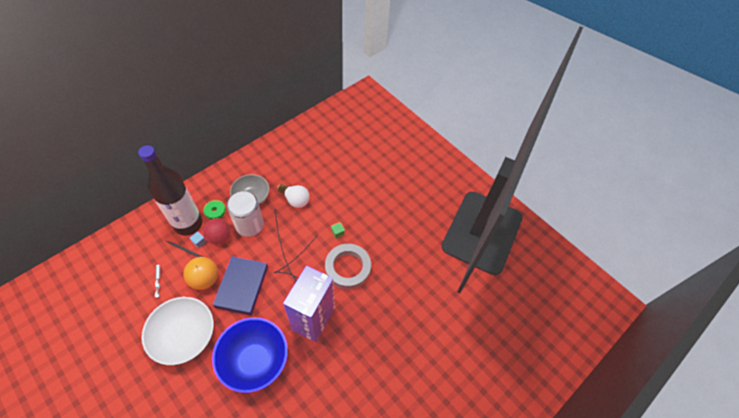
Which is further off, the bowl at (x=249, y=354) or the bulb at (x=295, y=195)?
The bulb, it's more distant.

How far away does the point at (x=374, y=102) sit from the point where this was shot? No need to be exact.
It's 148cm away.

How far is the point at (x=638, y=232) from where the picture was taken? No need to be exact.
About 237cm from the camera.

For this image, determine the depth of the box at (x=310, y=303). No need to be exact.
Around 93cm.

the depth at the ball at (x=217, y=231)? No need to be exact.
Somewhere near 114cm.

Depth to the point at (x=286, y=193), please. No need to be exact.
It's 124cm away.

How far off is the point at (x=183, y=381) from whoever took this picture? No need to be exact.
Around 101cm.

